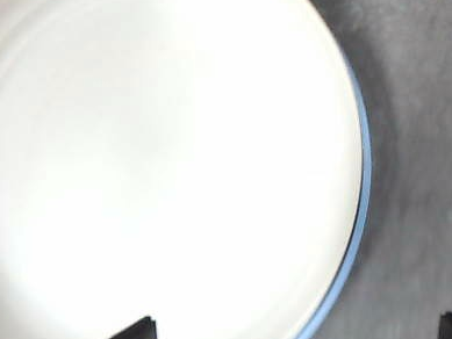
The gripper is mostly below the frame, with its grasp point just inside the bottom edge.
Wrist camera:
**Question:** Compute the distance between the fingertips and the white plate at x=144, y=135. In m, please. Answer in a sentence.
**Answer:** It measures 0.160 metres.

